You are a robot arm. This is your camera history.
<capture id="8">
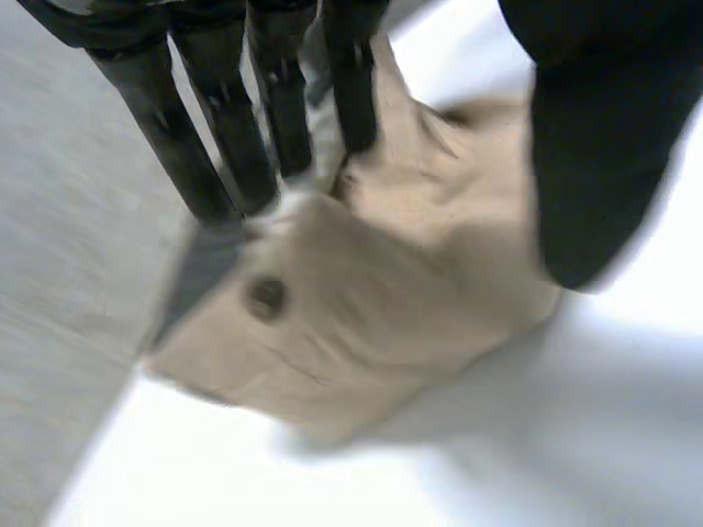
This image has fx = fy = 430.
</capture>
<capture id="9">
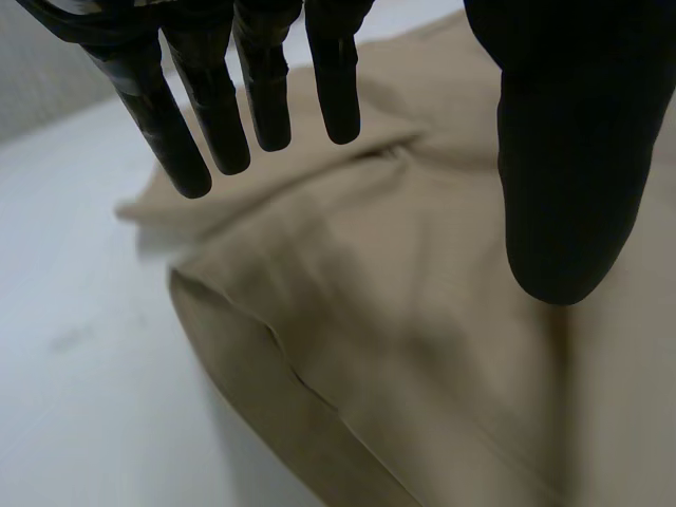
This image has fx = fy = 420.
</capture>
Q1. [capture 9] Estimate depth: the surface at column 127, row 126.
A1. Approximately 629 millimeters

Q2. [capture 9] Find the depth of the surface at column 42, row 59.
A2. Approximately 559 millimeters

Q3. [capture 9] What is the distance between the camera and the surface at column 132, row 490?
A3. Approximately 237 millimeters

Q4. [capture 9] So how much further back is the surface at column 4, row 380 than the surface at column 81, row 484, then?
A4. Approximately 83 millimeters

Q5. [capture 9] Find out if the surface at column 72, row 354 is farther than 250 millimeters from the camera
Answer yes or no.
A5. Yes

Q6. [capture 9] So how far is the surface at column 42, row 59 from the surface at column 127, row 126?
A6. Approximately 126 millimeters

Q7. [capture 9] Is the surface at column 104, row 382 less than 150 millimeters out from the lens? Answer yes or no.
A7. No

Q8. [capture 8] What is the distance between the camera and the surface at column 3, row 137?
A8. Approximately 654 millimeters

